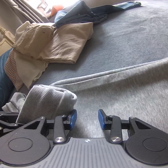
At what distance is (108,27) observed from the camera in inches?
13.62

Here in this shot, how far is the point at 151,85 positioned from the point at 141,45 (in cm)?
13.1

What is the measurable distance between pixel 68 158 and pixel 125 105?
0.458ft

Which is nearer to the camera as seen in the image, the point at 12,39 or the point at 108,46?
the point at 108,46

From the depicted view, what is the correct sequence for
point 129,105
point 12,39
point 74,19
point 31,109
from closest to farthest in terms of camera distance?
1. point 31,109
2. point 129,105
3. point 74,19
4. point 12,39

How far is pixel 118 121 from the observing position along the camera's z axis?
3.32 inches

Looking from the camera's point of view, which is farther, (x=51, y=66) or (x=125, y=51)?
(x=51, y=66)

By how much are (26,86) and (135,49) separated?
494 mm

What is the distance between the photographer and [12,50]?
0.54 m

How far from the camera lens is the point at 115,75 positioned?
17.7 centimetres

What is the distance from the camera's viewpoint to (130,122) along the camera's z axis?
77 millimetres

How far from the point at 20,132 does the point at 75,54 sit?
0.27 metres

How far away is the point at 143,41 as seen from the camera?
8.31 inches

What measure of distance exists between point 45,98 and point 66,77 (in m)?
0.18

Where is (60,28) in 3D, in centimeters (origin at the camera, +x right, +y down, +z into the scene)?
(-10.9, -24.8, 37.2)

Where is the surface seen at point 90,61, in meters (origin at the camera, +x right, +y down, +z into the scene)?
(0.018, -0.064, 0.275)

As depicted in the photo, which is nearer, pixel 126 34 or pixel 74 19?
pixel 126 34

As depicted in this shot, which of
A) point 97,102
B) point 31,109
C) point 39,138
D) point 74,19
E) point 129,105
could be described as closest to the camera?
point 39,138

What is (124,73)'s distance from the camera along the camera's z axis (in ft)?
0.55

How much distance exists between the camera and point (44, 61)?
421mm

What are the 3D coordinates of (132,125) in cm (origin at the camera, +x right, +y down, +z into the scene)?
(4.1, 3.6, 7.0)

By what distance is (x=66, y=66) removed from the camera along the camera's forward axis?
32.6cm

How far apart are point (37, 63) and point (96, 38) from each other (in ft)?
1.01
